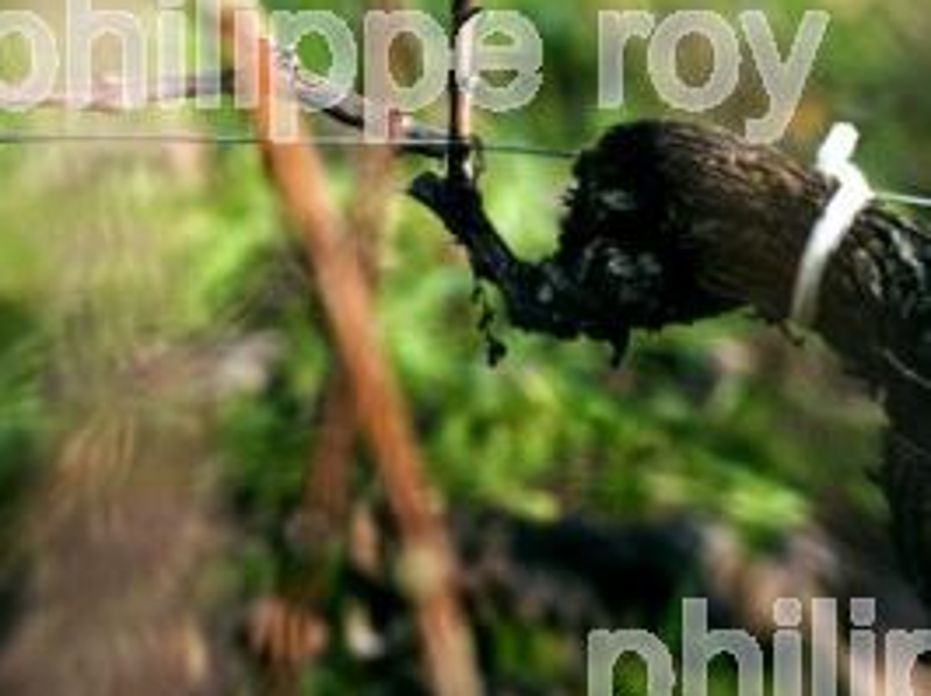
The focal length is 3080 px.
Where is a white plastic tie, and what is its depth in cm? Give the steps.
Position in the image: (831, 218)
Edge pixels: (803, 327), (852, 127)
Size in pixels = sqrt((852 - 803)^2 + (327 - 127)^2) = 206 px
Actual size ≈ 7.8 cm
Depth = focal length * actual size / size in pixels = 3080 * 7.8 / 206 = 116.6 cm
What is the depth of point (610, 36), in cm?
158.8
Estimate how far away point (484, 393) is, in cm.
165.9
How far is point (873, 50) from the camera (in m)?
1.599
